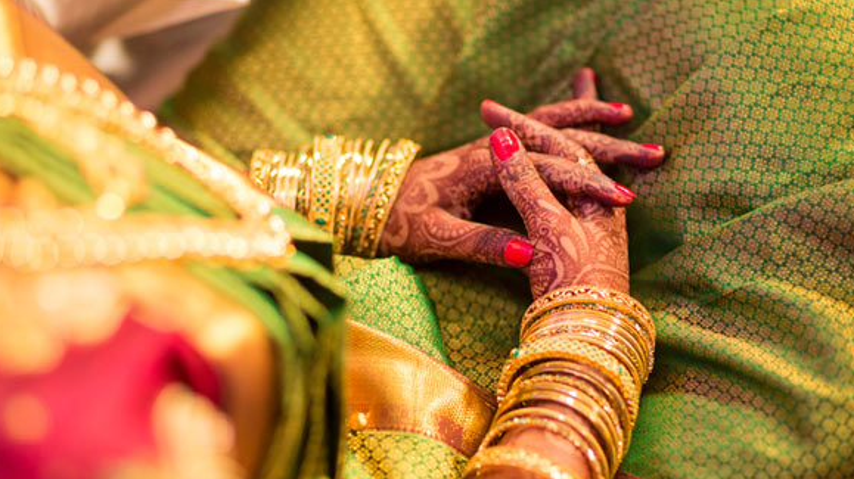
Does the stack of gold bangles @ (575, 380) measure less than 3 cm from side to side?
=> No
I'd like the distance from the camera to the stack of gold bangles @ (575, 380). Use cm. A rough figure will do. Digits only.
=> 45
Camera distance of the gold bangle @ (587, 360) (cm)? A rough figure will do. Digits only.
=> 45
